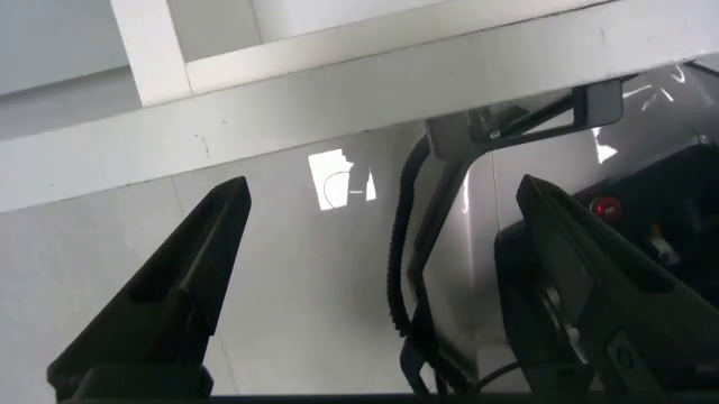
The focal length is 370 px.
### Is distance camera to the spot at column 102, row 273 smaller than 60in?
yes

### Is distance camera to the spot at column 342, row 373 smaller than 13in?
no

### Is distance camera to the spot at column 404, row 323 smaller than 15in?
no

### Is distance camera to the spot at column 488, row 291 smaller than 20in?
yes

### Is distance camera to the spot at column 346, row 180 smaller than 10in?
no

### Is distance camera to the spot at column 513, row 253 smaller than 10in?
no

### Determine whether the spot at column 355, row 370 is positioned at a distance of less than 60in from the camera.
yes

